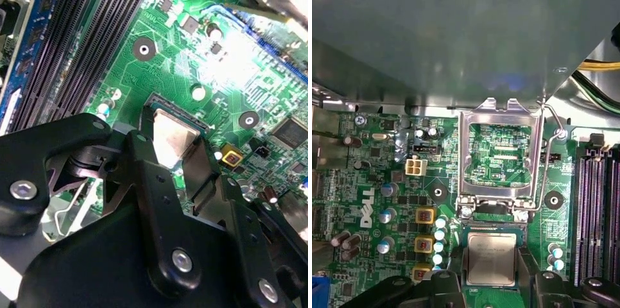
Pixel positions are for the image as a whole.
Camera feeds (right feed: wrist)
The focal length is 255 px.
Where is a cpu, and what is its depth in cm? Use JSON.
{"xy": [491, 258], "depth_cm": 15.5}
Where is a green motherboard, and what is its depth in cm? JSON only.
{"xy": [380, 212], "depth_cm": 16.3}
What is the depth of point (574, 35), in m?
0.074
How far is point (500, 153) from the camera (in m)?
0.166
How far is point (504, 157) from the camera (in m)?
0.166
